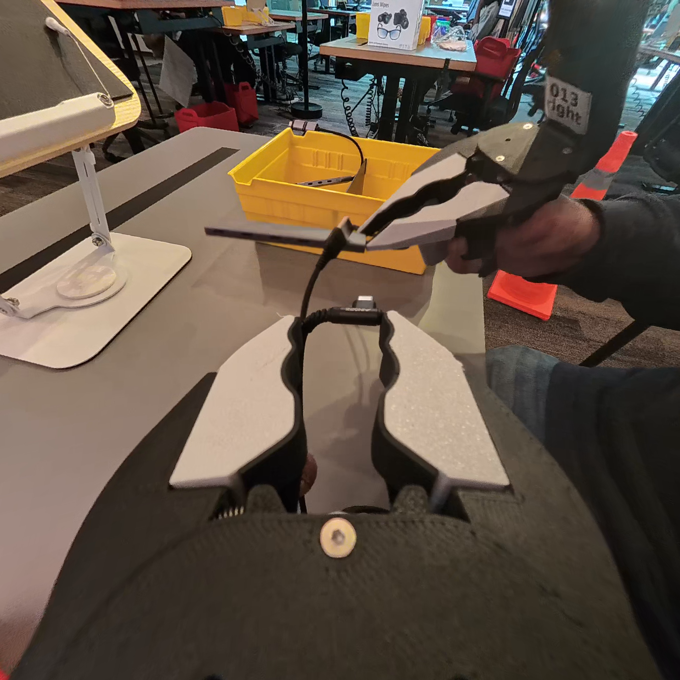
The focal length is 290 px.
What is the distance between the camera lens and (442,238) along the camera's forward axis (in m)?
0.21

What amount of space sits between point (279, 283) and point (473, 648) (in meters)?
0.39

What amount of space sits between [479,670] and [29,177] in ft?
10.59

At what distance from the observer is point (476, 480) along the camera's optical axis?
6.2 cm

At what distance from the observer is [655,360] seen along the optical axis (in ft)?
4.15

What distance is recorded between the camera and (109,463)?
0.24 metres

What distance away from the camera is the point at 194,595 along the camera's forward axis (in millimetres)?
43

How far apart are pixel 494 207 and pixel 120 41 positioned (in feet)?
10.86

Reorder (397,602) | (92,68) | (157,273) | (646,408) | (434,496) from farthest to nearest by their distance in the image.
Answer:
(157,273)
(92,68)
(646,408)
(434,496)
(397,602)

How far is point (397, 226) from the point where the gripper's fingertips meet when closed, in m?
0.10

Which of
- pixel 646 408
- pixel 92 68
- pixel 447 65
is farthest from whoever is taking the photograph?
pixel 447 65

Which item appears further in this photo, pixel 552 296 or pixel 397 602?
pixel 552 296

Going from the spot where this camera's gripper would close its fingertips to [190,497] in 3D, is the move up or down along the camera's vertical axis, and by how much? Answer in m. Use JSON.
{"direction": "down", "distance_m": 0.043}

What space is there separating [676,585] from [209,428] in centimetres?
30.3

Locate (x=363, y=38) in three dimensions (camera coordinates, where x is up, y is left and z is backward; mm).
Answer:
(1783, -139, -1689)

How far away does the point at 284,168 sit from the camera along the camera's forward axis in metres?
0.50

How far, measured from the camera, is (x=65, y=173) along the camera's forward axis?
6.836 feet

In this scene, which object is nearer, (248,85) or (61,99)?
(61,99)

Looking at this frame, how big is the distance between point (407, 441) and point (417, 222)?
177 mm

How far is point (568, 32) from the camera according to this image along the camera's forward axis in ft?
0.51

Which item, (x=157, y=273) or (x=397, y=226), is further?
(x=157, y=273)

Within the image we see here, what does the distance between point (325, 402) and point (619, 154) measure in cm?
137.7

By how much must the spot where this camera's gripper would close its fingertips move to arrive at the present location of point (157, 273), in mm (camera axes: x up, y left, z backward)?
(79, 246, -242)

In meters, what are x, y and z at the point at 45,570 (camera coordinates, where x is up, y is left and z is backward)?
(-0.155, 0.199, -0.192)

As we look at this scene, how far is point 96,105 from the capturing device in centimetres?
27.3

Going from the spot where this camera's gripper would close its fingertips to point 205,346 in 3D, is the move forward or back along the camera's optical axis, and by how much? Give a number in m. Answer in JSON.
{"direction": "forward", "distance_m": 0.174}

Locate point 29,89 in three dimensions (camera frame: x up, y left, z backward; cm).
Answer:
(22.0, 27.3, -25.0)
